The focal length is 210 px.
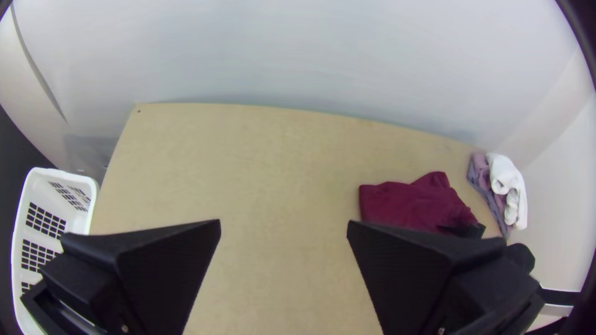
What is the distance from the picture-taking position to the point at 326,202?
0.39 metres

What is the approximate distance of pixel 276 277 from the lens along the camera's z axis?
318 millimetres

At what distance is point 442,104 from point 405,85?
17.0 centimetres

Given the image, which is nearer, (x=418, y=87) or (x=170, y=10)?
(x=170, y=10)

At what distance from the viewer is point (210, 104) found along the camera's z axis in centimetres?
46.9

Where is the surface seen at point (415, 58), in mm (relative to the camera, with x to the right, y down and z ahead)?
(301, -259, 370)

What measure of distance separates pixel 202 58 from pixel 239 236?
1.170 ft

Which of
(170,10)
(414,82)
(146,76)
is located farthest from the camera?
(414,82)

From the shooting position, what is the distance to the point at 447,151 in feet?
1.68

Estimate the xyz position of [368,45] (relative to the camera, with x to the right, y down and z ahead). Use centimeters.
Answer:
(17.6, -26.0, 36.1)

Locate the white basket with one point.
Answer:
(45, 220)

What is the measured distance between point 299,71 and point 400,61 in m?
0.23

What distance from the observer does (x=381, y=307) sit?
0.07 m

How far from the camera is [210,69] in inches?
15.93

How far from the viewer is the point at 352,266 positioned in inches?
13.32

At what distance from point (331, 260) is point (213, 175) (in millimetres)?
263

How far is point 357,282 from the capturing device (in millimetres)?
325
